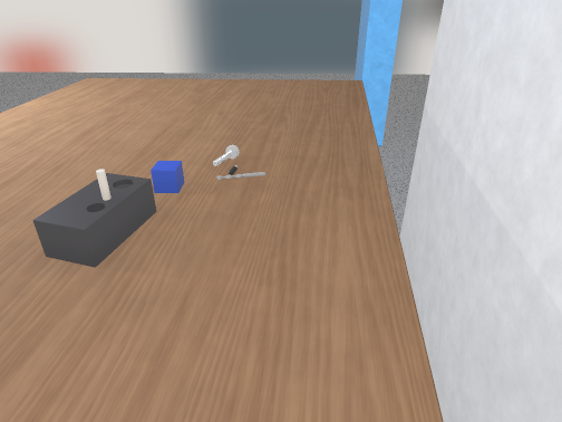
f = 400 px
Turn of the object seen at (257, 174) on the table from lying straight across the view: 12 deg
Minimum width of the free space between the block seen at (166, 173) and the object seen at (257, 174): 0.063 m
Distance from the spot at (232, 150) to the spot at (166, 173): 0.189 m
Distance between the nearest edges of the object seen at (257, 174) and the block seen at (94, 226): 0.149 m
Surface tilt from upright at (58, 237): 0 deg
